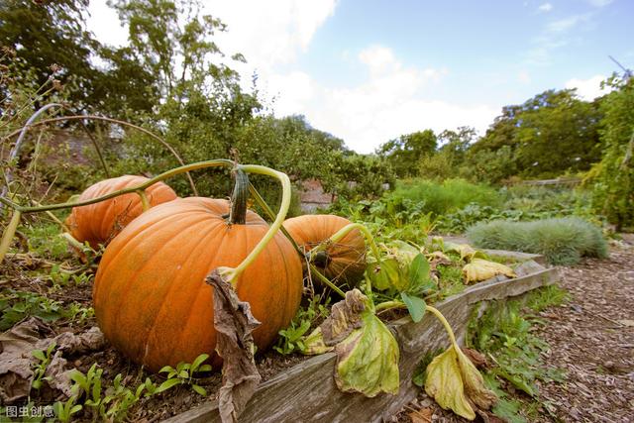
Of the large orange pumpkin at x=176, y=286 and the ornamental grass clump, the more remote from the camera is the ornamental grass clump.
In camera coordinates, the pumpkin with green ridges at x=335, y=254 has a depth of 105.9 cm.
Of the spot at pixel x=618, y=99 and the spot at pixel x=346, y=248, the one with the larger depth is the spot at pixel x=618, y=99.
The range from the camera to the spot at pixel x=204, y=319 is 75.5 cm.
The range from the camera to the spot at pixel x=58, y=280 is 106.9 cm.
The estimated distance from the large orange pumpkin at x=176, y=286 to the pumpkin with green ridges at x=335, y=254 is 46.7 cm.
